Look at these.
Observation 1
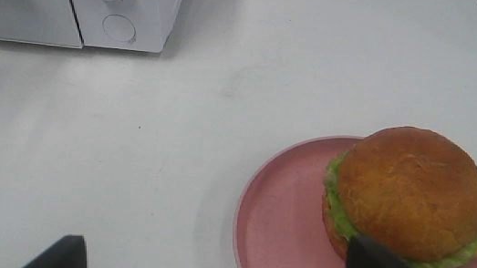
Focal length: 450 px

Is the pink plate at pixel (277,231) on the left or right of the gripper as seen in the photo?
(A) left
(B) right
B
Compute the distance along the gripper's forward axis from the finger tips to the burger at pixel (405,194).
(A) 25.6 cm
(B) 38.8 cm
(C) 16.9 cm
C
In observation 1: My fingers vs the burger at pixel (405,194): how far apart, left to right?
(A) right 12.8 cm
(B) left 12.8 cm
A
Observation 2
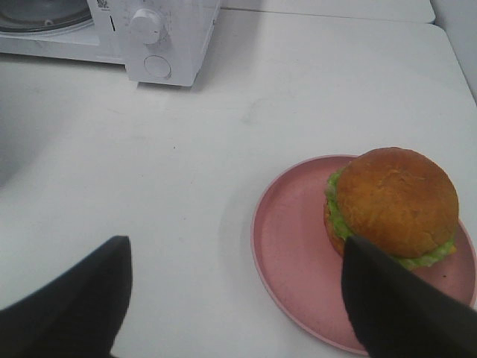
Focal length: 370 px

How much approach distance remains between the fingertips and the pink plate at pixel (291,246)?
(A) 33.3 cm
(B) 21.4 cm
B
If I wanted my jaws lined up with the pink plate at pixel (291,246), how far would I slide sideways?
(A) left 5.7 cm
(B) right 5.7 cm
B
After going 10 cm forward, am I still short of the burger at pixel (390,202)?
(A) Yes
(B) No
A
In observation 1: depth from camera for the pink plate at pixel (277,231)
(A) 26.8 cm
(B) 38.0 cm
B
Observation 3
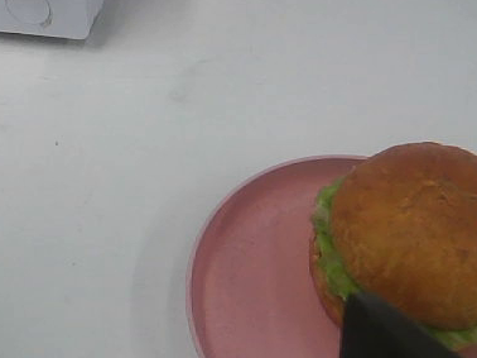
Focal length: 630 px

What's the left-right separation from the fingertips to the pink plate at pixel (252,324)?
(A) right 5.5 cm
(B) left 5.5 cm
A
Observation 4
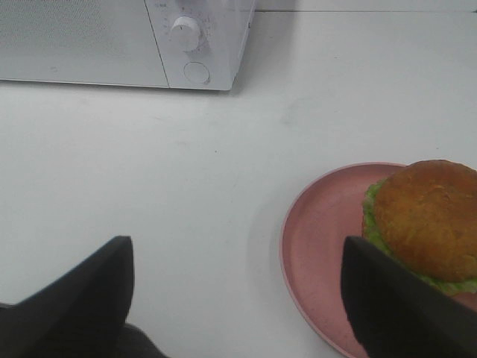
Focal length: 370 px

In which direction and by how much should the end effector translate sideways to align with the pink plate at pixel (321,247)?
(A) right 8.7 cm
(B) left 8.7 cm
A
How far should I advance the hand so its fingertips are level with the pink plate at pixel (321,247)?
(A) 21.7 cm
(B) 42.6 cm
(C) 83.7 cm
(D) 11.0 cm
A
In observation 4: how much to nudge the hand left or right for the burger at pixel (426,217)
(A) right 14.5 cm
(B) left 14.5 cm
A
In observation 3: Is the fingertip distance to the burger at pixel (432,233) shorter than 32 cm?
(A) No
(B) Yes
B
